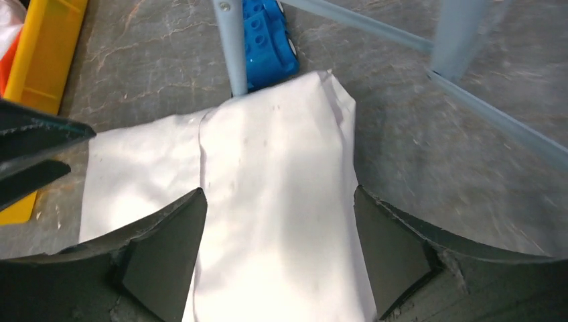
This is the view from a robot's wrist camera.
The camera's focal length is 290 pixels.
(1) Distance of the cloth seen at (261, 149) from the gripper fingertips?
Solution: 6.6 cm
(2) the yellow bin seen at (53, 17) less than 80 cm from the end effector fingertips
Answer yes or no.
Solution: yes
